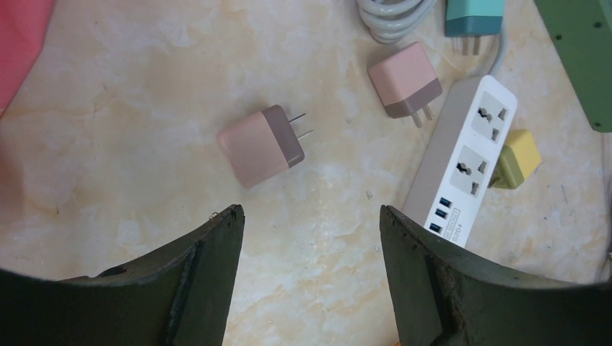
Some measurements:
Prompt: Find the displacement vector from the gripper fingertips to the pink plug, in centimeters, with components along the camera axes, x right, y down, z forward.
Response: (-3.2, -3.6, 4.7)

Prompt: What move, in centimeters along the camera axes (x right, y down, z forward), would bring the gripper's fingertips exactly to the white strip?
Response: (12.2, -2.8, 10.1)

